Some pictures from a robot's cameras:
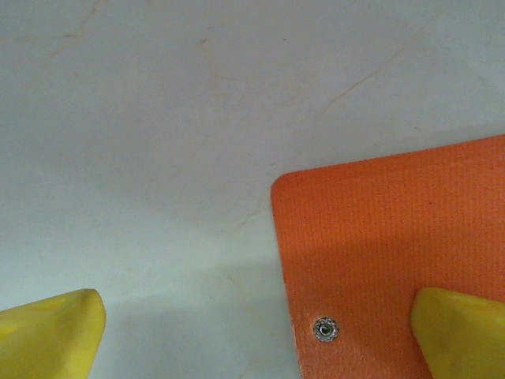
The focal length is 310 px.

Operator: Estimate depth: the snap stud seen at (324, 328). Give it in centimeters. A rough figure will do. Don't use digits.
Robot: Ten centimetres
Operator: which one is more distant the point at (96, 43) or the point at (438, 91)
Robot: The point at (96, 43)
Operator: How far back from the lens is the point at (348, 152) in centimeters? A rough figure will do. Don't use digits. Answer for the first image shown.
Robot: Nine centimetres
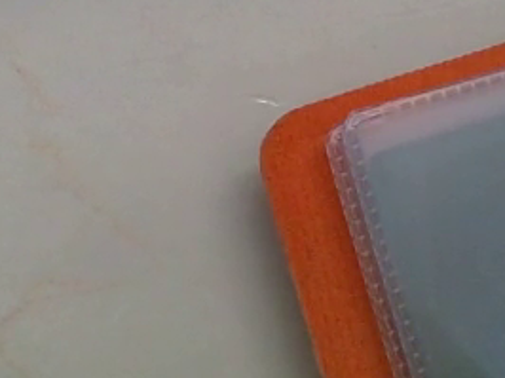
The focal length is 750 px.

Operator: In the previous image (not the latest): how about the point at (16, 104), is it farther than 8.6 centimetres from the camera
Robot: Yes
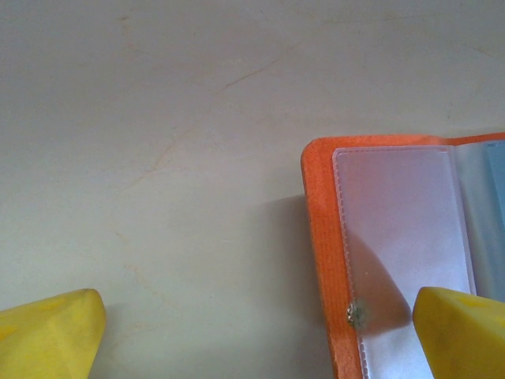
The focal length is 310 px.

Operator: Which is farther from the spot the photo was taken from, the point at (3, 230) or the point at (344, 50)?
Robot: The point at (344, 50)
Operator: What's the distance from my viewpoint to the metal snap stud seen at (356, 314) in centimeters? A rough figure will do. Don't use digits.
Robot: Nine centimetres
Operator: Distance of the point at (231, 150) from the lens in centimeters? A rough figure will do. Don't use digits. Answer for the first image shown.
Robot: Ten centimetres
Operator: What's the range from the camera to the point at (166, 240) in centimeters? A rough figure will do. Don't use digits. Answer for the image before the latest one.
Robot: Eleven centimetres
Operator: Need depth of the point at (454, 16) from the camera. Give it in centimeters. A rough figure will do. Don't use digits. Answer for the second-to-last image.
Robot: Twelve centimetres
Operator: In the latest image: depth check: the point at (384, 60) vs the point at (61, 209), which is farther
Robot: The point at (384, 60)
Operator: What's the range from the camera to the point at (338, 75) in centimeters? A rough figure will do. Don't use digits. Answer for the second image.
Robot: Twelve centimetres
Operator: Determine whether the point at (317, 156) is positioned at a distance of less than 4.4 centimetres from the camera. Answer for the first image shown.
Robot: No
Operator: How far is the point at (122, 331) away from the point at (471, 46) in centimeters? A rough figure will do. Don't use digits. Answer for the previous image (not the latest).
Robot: Seven centimetres
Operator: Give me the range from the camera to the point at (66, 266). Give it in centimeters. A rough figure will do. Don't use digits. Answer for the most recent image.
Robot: Ten centimetres
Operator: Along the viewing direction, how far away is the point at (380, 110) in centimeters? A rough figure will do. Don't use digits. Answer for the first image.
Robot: Nine centimetres
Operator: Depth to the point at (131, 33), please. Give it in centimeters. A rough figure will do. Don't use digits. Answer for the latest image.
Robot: Eleven centimetres
